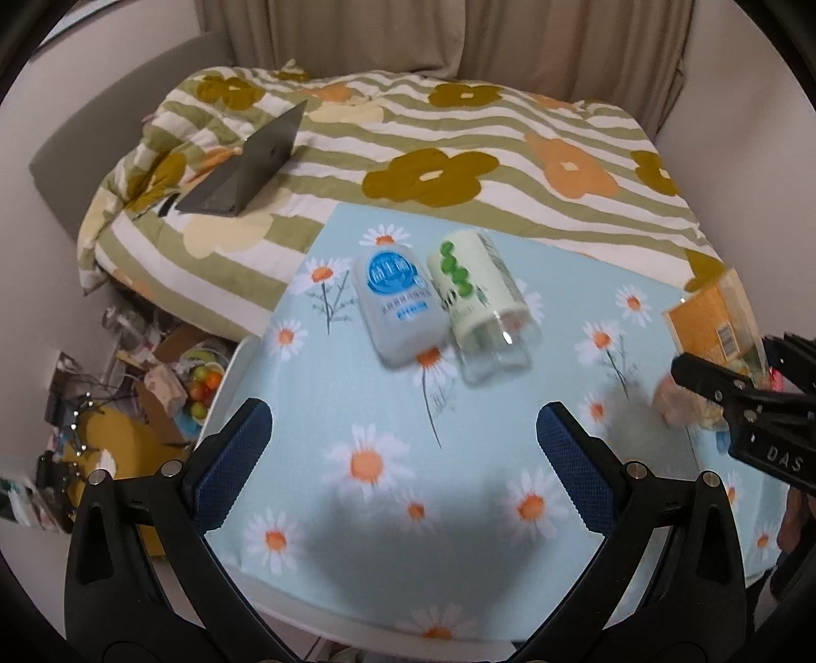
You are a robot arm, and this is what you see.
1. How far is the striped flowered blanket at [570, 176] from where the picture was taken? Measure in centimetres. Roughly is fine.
about 69 centimetres
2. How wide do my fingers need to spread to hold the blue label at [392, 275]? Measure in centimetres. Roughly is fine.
about 4 centimetres
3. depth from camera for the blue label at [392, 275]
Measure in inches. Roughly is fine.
about 9 inches
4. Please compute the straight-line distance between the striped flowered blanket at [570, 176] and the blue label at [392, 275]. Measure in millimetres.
about 719 millimetres
